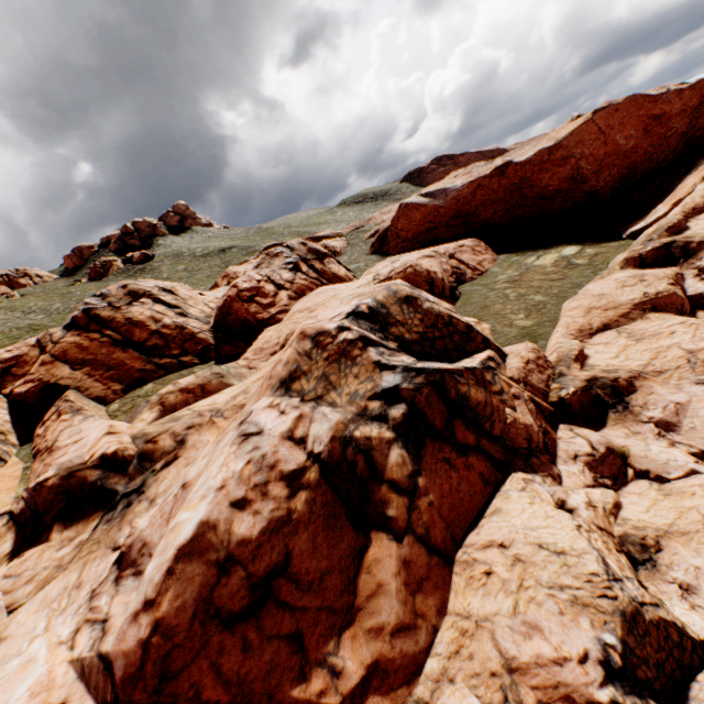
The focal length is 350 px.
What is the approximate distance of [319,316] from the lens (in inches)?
569

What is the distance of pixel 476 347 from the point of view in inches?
534

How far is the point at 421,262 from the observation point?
27.7 meters

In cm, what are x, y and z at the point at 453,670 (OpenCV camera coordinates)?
(197, 617, 682)

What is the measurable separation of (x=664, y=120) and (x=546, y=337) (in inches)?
1333

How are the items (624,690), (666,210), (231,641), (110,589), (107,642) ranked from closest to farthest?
(624,690) → (231,641) → (107,642) → (110,589) → (666,210)

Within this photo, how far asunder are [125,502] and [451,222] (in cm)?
3945

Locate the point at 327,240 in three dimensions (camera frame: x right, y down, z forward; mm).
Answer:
(-3665, -16533, 52125)

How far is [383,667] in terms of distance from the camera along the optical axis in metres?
6.97

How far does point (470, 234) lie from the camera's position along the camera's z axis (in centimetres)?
4094

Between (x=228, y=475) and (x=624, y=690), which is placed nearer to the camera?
(x=624, y=690)

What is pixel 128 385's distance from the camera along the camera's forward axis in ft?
84.4

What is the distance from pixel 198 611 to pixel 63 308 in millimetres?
61099

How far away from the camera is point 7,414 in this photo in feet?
76.9

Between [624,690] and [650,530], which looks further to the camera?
[650,530]

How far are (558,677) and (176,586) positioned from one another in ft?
22.3

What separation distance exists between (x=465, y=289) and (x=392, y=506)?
73.8ft

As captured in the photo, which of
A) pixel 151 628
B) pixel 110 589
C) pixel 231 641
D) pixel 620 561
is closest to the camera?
pixel 151 628

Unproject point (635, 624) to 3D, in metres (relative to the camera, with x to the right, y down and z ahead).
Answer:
(4.94, 4.75, 6.14)

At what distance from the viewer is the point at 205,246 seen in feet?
225

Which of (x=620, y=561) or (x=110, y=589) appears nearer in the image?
(x=620, y=561)

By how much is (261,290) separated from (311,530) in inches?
995

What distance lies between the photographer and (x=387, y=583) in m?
7.66
